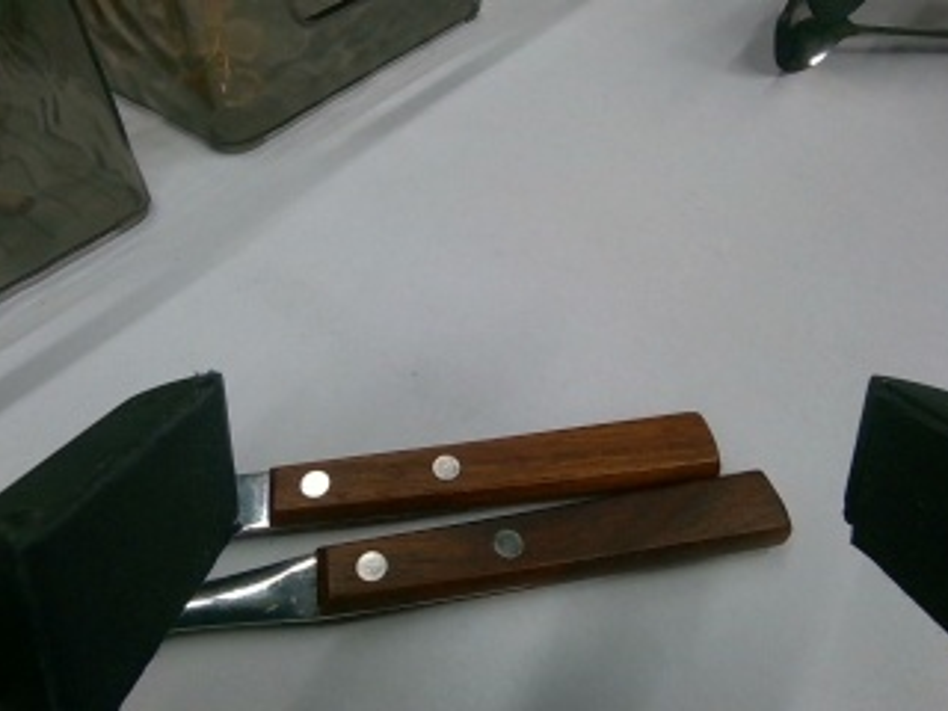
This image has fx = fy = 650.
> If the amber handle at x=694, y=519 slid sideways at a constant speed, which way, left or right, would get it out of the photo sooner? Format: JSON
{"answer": "right"}
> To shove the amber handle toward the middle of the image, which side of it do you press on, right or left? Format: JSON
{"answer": "right"}
